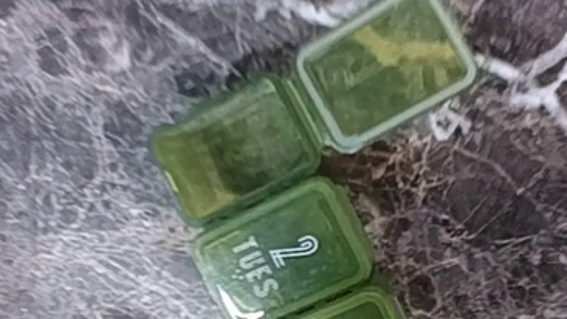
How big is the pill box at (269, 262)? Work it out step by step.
True size ≈ 4.1 cm
Edges: (210, 291), (358, 220)
Apparent size = √((358 − 210)² + (291 − 220)²) = 164 px
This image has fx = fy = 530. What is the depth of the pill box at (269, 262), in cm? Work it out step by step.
Distance from the camera = focal length × true size / apparent size = 530 × 4.1 / 164 = 13.2 cm
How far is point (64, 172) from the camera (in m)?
0.171
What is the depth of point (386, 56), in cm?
12.2
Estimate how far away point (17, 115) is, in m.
0.178
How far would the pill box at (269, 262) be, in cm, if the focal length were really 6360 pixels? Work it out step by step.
Distance from the camera = focal length × true size / apparent size = 6360 × 4.1 / 164 = 159.0 cm
